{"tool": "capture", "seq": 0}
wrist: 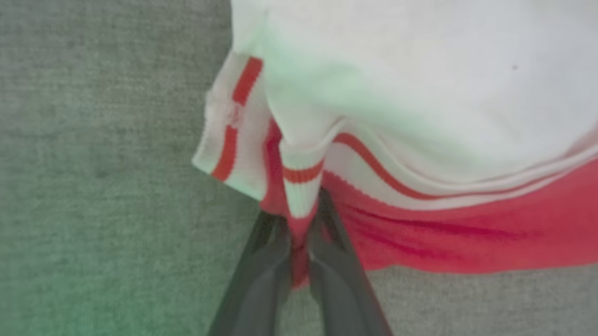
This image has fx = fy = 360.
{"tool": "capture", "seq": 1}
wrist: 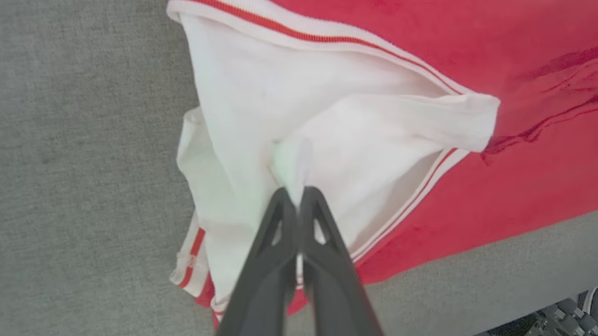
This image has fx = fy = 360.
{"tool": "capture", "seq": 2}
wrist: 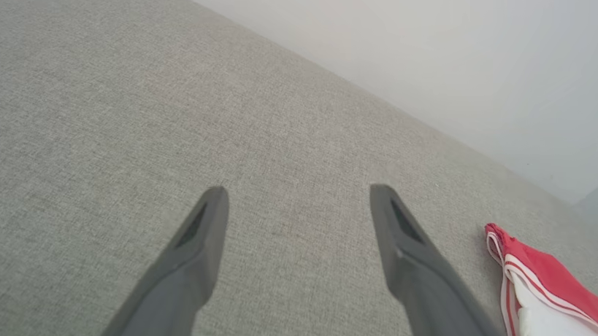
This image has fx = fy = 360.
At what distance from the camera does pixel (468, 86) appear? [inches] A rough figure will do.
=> 26
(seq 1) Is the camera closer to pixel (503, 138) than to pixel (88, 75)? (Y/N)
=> N
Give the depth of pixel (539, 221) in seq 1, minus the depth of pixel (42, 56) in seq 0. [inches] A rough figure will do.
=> 6
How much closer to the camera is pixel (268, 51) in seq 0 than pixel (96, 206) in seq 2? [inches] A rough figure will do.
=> 5
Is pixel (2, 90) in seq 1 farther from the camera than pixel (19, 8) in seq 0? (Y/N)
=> Y
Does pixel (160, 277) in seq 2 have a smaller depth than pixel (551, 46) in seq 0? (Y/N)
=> Y
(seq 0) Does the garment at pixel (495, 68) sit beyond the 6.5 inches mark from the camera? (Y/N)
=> N
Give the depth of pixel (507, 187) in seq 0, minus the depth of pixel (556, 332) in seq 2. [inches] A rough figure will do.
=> -6
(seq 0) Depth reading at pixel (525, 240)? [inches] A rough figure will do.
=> 5
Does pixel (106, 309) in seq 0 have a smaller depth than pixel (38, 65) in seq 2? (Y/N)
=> Y
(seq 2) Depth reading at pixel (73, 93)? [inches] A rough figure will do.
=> 10
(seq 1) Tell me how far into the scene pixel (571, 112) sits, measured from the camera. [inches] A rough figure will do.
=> 9
